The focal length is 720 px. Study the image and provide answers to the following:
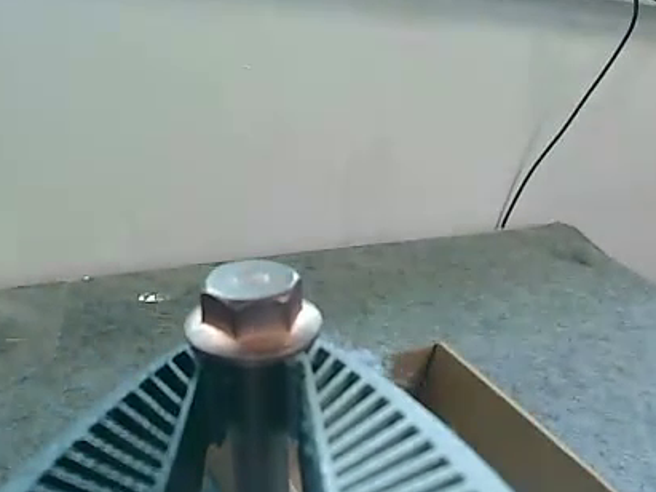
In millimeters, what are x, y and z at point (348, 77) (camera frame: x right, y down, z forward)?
(16, -133, 570)

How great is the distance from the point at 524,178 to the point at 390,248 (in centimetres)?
17.5

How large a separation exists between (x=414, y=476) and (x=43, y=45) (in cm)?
41.4

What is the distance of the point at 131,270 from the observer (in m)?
0.541

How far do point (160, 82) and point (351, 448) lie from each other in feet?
1.396

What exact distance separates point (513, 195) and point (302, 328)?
2.185ft

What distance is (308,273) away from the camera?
59.8cm

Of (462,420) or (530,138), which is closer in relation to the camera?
(462,420)

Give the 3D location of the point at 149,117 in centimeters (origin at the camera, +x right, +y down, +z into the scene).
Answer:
(-12.4, -8.9, 49.1)

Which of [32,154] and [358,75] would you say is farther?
[358,75]

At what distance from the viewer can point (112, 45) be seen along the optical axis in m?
0.454

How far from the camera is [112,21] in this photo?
17.59 inches

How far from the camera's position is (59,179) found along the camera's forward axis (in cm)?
47.6

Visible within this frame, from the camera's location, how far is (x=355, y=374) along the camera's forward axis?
0.115 metres

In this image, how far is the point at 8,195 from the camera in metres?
0.461

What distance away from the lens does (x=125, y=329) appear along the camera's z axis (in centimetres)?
47.4

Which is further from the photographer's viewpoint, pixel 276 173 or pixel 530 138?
pixel 530 138

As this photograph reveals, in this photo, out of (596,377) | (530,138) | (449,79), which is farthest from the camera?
(530,138)

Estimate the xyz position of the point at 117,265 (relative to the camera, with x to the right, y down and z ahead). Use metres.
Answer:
(-0.158, 0.015, 0.531)

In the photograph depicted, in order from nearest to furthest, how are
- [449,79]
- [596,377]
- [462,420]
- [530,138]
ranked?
[462,420] → [596,377] → [449,79] → [530,138]

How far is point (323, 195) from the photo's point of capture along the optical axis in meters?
0.613

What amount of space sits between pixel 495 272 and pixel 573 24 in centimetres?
24.0

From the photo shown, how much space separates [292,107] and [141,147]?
0.124 metres
